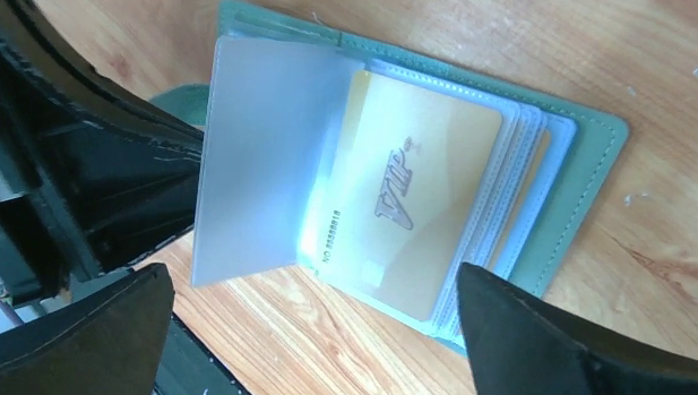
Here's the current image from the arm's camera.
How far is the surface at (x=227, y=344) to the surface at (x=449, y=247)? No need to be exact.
About 160 mm

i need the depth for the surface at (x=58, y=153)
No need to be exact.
About 154 mm

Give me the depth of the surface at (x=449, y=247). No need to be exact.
About 179 mm

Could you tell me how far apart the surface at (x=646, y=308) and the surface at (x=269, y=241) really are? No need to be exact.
About 135 mm

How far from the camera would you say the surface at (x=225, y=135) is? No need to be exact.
About 162 mm

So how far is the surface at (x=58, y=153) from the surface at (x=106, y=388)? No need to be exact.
About 90 mm

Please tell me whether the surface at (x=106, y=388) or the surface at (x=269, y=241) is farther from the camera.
The surface at (x=269, y=241)

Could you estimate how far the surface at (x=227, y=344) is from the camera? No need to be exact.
About 276 mm

